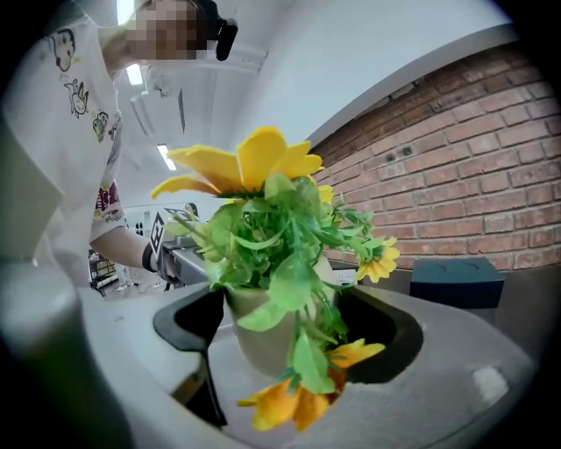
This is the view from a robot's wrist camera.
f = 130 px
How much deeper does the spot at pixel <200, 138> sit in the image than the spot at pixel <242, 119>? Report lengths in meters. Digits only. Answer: 0.739
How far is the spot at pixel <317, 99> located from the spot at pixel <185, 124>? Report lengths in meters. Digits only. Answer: 2.631
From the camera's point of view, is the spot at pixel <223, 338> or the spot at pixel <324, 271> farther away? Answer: spot at pixel <223, 338>
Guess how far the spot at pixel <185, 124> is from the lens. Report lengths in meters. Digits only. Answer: 1.816
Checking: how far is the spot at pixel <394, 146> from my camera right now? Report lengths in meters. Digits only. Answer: 0.371
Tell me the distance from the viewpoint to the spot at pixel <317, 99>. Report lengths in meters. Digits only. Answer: 0.491
